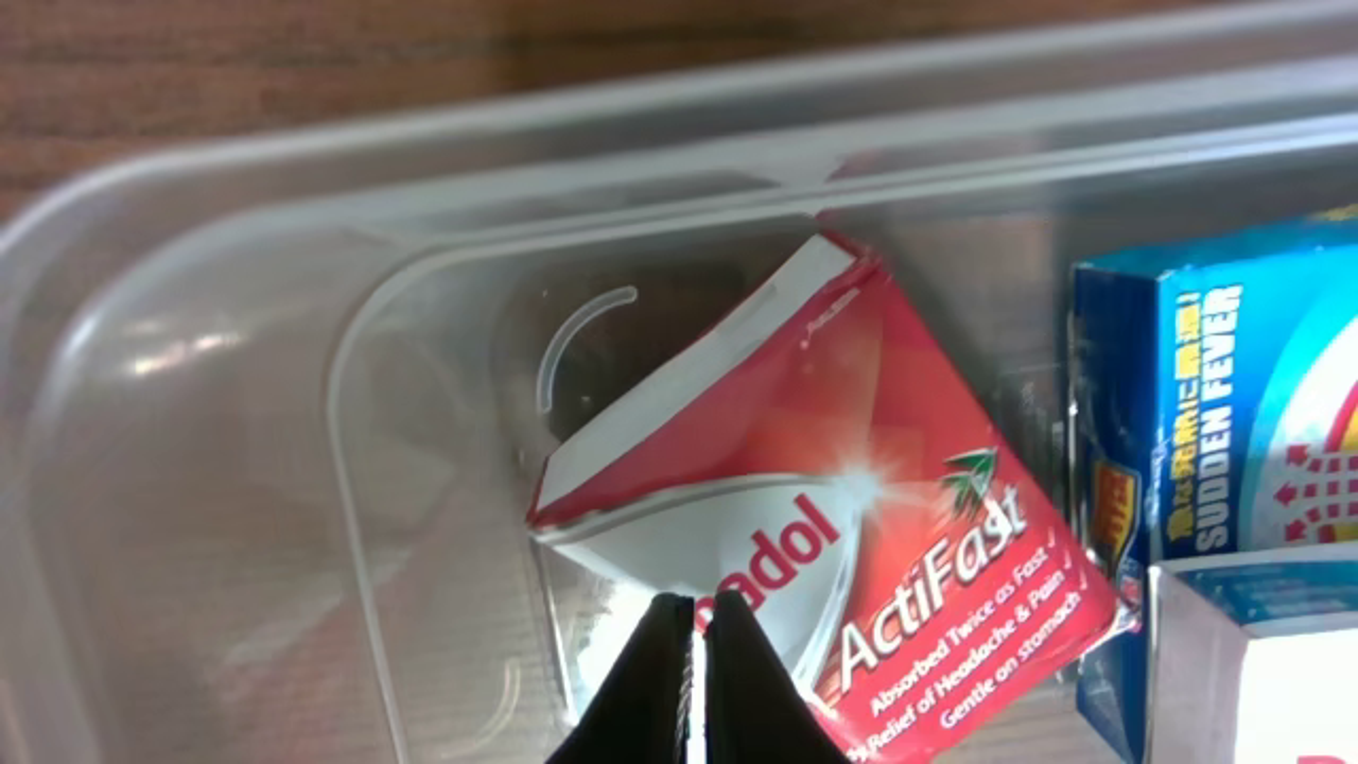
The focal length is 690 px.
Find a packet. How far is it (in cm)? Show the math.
Location: (794, 476)
Edges: (674, 360), (975, 725)
Span in pixels = √((975 − 674)² + (725 − 360)²) = 473 px
Actual span ≈ 7.3 cm
Depth = focal length × actual span ÷ span in pixels = 690 × 7.3 ÷ 473 = 10.6 cm
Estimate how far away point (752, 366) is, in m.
0.101
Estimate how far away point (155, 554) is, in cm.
14.4
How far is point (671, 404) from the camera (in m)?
0.104
